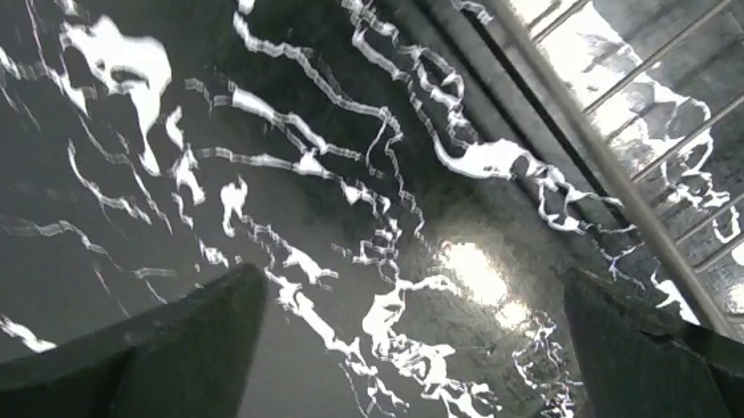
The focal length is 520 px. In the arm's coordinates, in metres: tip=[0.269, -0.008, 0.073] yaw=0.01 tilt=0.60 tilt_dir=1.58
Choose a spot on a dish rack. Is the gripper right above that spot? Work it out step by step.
Dish rack: pixel (522, 36)
Where the gripper would land: (417, 219)
Gap right in the picture ≈ 0.038 m
Gap up in the picture ≈ 0.072 m
Picture right, in the arm's axes = (cos(yaw), sin(yaw)) = (cos(0.01), sin(0.01)) = (1.000, 0.010)
Picture up, in the arm's axes = (-sin(yaw), cos(yaw)) = (-0.010, 1.000)
Move = gap right × picture right + gap up × picture up = 0.038 × (1.000, 0.010) + 0.072 × (-0.010, 1.000) = (0.037, 0.072) m
Goal = tip + move = (0.269, -0.008) + (0.037, 0.072) = (0.306, 0.064) m
Length of the move = √(0.037² + 0.072²) = 0.081 m
Lined up (within 0.02 m)? 0.081 ≥ 0.02, so no
